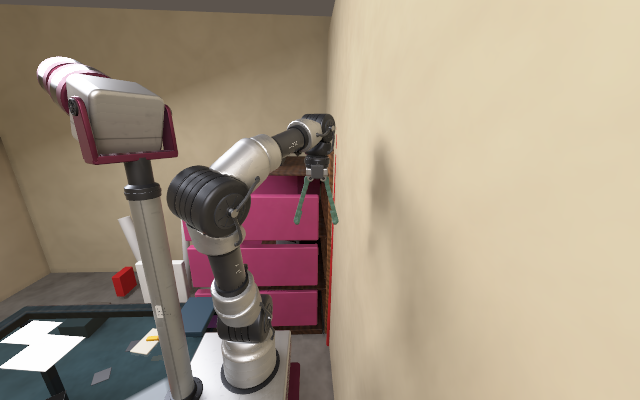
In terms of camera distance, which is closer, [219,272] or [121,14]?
[219,272]

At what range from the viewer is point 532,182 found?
0.19 metres

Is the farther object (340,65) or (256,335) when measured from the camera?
(340,65)

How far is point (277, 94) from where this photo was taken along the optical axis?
8.211 ft

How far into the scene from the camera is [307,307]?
2079 mm

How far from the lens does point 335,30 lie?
5.226 feet

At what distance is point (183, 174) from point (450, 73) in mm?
414

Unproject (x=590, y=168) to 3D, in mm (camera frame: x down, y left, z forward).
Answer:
(-20, -173, 154)

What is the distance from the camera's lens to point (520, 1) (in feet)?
0.67

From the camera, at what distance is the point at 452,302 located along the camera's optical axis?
0.989ft

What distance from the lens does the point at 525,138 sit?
0.20m

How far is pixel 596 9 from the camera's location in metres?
0.15

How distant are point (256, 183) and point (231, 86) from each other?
2462mm

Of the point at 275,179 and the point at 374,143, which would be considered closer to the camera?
the point at 374,143

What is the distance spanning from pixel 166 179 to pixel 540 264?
3174 mm

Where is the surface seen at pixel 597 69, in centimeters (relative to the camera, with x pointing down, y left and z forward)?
(-8.1, -17.3, 15.0)

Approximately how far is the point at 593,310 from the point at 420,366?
1.007 feet

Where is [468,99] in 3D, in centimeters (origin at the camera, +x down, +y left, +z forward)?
(-11.3, -16.7, 27.1)

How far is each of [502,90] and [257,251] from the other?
1.87 m

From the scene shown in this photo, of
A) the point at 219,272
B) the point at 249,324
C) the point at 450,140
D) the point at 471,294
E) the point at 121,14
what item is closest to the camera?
the point at 471,294

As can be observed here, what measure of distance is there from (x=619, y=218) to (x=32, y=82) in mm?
3913

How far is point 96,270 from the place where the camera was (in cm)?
301.4

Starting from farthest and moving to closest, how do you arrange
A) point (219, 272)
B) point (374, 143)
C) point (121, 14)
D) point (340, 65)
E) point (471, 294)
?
point (121, 14) → point (340, 65) → point (374, 143) → point (219, 272) → point (471, 294)
